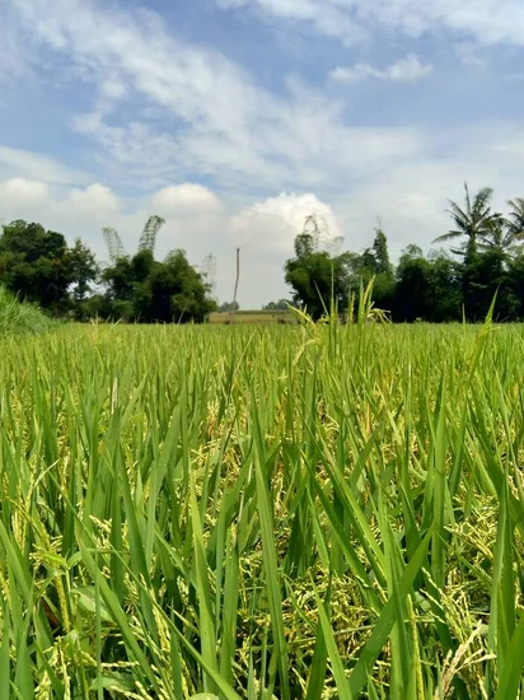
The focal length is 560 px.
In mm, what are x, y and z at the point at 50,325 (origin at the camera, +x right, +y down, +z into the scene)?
(-3118, -367, 8198)

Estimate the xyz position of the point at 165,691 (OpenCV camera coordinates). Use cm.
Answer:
(-7, 24, 40)

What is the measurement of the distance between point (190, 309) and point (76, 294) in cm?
940

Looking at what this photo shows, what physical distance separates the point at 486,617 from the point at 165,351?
176 centimetres

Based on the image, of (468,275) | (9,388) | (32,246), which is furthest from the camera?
(32,246)

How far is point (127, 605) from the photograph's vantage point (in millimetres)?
571

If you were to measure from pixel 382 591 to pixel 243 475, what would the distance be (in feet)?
0.84

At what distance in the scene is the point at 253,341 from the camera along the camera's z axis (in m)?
2.28

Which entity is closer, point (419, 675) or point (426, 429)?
point (419, 675)

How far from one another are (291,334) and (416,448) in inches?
58.8

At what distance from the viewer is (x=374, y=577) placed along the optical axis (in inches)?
22.3

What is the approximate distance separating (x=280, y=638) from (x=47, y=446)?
0.60 metres

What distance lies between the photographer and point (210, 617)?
1.44ft

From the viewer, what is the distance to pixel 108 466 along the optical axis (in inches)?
26.6

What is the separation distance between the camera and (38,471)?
87 centimetres

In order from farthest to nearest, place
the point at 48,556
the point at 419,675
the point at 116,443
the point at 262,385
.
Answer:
the point at 262,385 → the point at 116,443 → the point at 48,556 → the point at 419,675

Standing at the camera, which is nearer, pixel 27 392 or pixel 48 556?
pixel 48 556

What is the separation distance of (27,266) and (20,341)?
1166 inches

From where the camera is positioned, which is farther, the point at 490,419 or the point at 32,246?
the point at 32,246

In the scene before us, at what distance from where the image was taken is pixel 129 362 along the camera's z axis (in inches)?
59.7

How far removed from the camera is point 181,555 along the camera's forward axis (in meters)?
0.58

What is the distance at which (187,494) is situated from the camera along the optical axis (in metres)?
0.73

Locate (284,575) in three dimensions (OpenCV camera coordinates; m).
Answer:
(0.02, 0.21, 0.52)
